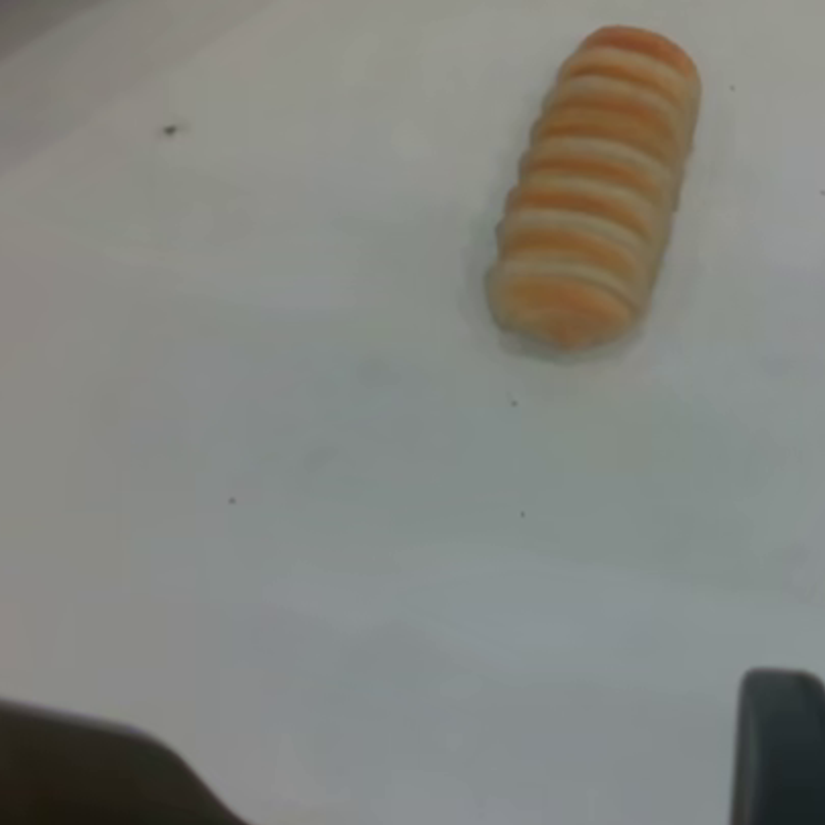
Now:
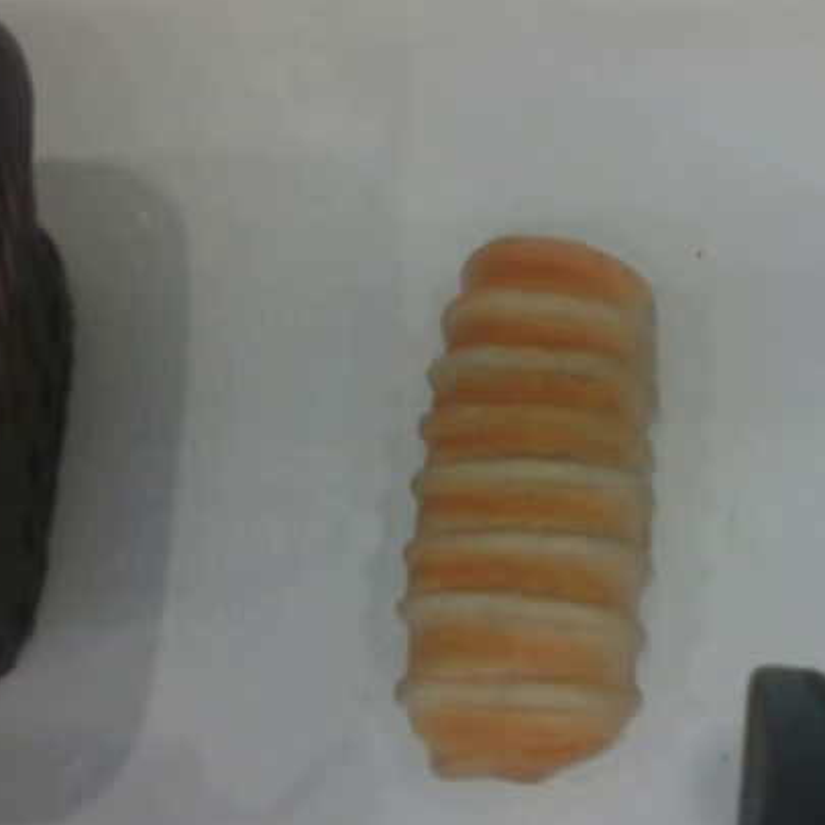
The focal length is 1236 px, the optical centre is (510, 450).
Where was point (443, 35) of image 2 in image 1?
out of view
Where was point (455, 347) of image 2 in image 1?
[568, 79]
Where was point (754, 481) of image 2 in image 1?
[744, 227]
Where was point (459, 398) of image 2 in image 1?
[566, 104]
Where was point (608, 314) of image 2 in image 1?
[675, 77]
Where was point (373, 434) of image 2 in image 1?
[490, 147]
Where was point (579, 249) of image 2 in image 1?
[663, 39]
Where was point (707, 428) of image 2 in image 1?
[719, 190]
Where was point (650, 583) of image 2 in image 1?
[662, 272]
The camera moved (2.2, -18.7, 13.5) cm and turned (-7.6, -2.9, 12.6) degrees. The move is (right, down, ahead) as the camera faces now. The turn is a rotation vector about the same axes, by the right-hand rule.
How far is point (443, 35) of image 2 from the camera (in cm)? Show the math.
Match in image 1: out of view, so can't triangulate
Depth by eye ≈ 40.0 cm
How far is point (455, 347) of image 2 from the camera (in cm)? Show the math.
Match in image 1: (568, 79)
Lens distortion: small
With the camera's turn undone = (568, 79) rotated by (7.6, 2.9, -12.6) degrees = (530, -119)
Parallax in y = -119 − 347 = -466 px
Pixels from centre = -119 − 450 = -569 px
Depth = (focal length × move down − pixels from centre × move ahead) / parallax = (1236 × (-18.7) − (-569) × 13.5) / (-466) = (-23113.2 − (-7681.5)) / (-466) = -15431.7 / (-466) = 33.1 cm
